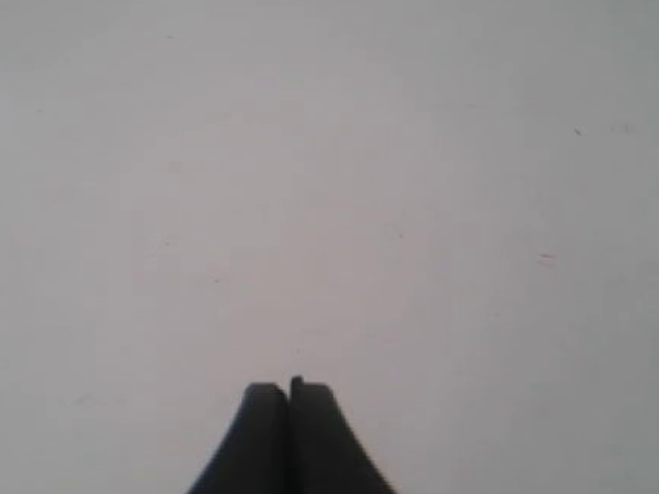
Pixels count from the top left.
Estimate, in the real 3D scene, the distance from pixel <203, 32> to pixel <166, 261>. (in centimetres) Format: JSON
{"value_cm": 25.6}
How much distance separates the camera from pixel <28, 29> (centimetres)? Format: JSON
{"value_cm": 57.3}
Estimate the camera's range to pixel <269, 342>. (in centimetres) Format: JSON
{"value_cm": 33.0}
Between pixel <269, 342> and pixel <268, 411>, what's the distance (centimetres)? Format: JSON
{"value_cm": 22.7}
